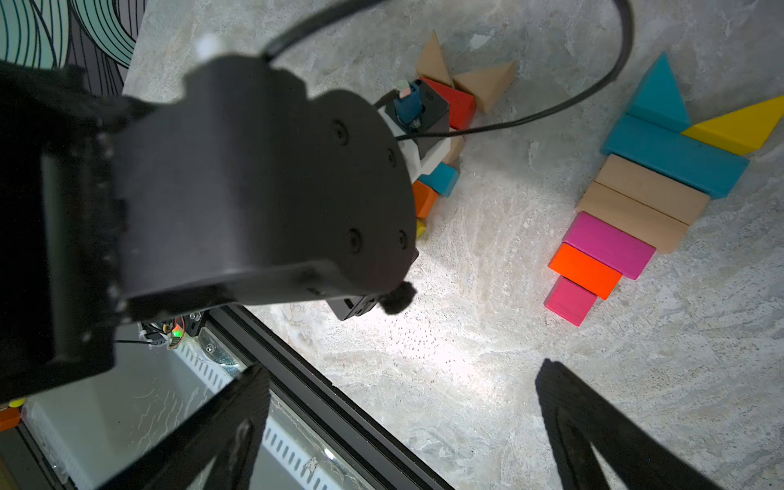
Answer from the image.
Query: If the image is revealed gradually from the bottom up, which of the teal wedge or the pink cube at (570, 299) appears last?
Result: the teal wedge
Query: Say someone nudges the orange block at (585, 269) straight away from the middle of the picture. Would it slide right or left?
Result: right
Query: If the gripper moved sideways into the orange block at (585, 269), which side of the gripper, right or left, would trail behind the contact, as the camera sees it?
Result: left
